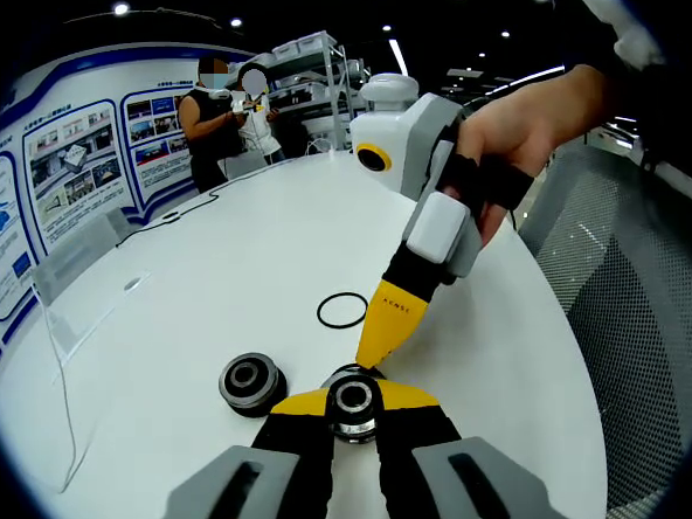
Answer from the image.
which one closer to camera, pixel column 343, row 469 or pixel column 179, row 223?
Pixel column 343, row 469.
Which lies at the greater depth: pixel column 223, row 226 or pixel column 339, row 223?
Pixel column 223, row 226.
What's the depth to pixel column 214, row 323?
21.1 cm.
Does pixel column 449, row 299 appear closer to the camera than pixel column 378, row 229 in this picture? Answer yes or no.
Yes.
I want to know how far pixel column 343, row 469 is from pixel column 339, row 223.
32.3 cm.
